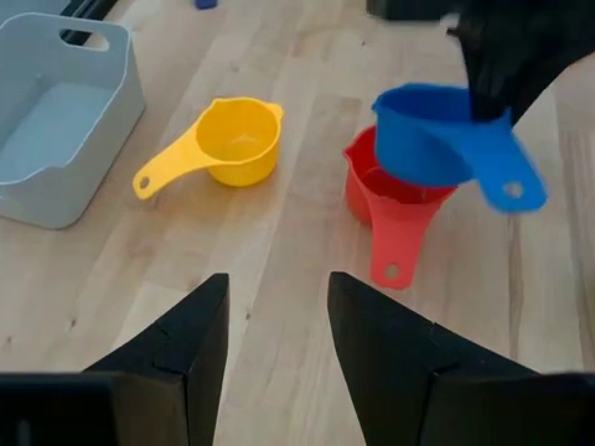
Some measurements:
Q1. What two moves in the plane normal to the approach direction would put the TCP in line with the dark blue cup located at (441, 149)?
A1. Right by 10.4cm and up by 1.9cm.

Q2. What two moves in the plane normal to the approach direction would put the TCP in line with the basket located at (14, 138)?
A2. Left by 25.6cm and up by 0.0cm.

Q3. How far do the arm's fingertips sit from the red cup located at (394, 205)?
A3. 20.9cm.

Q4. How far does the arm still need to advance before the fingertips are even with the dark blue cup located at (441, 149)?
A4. 13.7cm.

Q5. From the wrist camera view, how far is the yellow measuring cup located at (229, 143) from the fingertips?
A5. 29.7cm.

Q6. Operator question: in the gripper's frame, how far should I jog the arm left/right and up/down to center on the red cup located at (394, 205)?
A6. Right by 9.8cm and down by 2.9cm.

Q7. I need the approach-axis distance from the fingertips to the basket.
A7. 33.2cm.

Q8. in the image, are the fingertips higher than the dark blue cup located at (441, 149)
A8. No.

